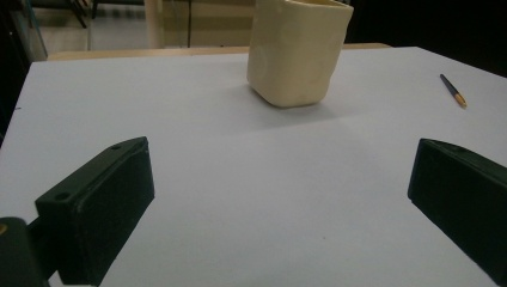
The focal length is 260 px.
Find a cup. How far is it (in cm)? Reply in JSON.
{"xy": [298, 50], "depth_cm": 25.5}
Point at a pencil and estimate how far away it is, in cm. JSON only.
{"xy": [452, 90], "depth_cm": 41.5}
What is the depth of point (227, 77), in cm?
35.8
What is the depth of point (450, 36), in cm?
102.8
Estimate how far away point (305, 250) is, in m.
0.157
